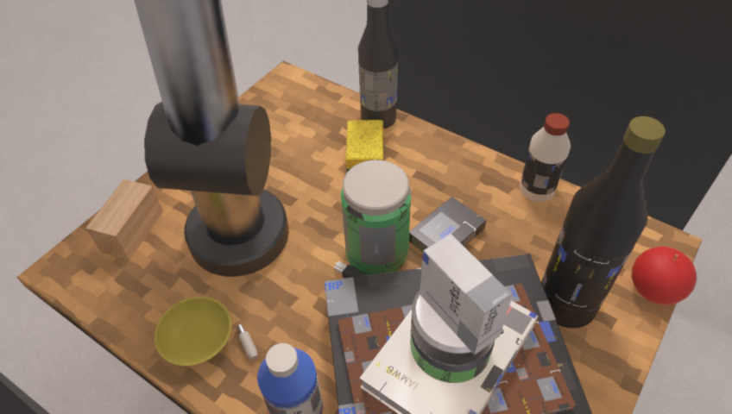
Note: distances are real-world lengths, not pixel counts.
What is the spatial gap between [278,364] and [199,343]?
0.647 feet

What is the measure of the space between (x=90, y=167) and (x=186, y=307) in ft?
4.20

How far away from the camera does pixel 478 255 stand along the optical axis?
2.643 ft

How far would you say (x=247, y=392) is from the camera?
0.69 meters

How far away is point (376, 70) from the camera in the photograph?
0.88 metres

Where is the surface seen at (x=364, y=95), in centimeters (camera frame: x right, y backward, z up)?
(-0.2, -92.6, 17.5)

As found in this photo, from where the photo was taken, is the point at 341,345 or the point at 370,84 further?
the point at 370,84

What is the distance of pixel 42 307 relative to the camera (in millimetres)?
1522

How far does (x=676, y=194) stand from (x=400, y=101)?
0.68 meters

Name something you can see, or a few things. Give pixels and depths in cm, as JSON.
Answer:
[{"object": "bowl", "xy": [192, 330], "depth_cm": 73.9}, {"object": "block", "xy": [125, 219], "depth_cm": 79.0}, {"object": "bottle", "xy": [601, 229], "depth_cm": 59.0}]

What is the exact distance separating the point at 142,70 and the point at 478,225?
172.5 cm

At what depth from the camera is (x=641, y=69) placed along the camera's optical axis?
1085mm

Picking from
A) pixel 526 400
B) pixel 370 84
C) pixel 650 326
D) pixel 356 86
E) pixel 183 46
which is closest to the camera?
pixel 183 46

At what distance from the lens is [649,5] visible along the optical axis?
100.2cm

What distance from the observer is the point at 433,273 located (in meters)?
0.53

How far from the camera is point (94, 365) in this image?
1416 millimetres

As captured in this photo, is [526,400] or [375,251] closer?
[526,400]

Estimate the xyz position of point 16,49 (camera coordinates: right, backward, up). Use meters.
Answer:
(-1.326, -2.246, 0.598)
